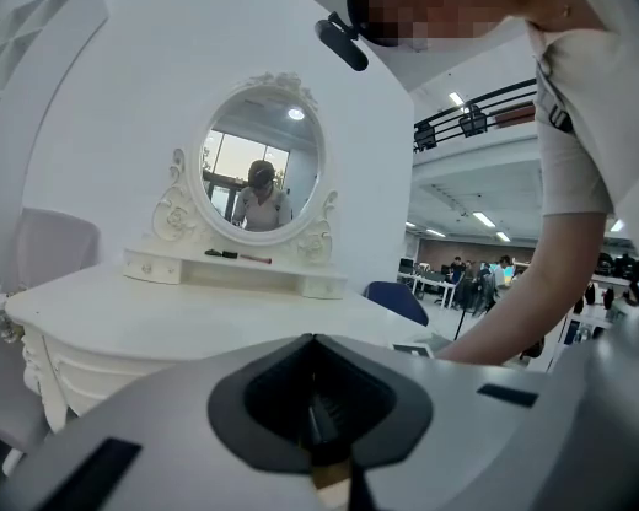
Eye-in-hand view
depth of the dressing table at (210, 327)
(a) 65 cm
(b) 31 cm
-> (b)
Given the point at (455, 177) and the point at (181, 193), return the one farther from the camera.
(a) the point at (181, 193)
(b) the point at (455, 177)
-> (b)
What distance is the point at (188, 339) from the camera at?
(a) 14 cm
(b) 44 cm
(c) 25 cm
-> (c)
Report the point-to-point distance between the dressing table at (210, 327) and the point at (402, 159).
(a) 213 cm
(b) 114 cm
-> (b)
Depth reading at the point at (213, 321)?
(a) 47 cm
(b) 33 cm
(c) 66 cm
-> (b)
What's the difference between how far the point at (202, 305) is and how far the point at (208, 338) is from the camera?
(a) 11 cm
(b) 21 cm
(c) 5 cm
-> (a)
Depth to the point at (402, 159), please.
(a) 92 cm
(b) 197 cm
(c) 419 cm
(d) 894 cm
-> (a)
